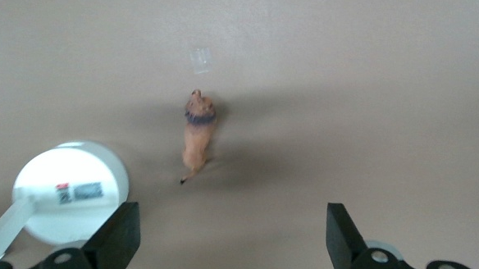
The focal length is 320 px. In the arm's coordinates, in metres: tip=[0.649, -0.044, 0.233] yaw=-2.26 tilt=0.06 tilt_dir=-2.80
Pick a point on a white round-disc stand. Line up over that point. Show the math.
White round-disc stand: pixel (70, 193)
Spot straight below the gripper: (235, 116)
Gap right in the picture ≈ -0.199 m
Gap up in the picture ≈ -0.081 m
Picture right, in the arm's axes = (cos(yaw), sin(yaw)) = (cos(-2.26), sin(-2.26)) = (-0.636, -0.772)
Picture up, in the arm's axes = (-sin(yaw), cos(yaw)) = (0.772, -0.636)
Move = gap right × picture right + gap up × picture up = -0.199 × (-0.636, -0.772) + (-0.081) × (0.772, -0.636) = (0.064, 0.205) m
Goal = tip + move = (0.649, -0.044) + (0.064, 0.205) = (0.713, 0.161) m
Length of the move = √(0.064² + 0.205²) = 0.215 m
Lined up to begin with (within 0.02 m)? 0.215 ≥ 0.02, so no
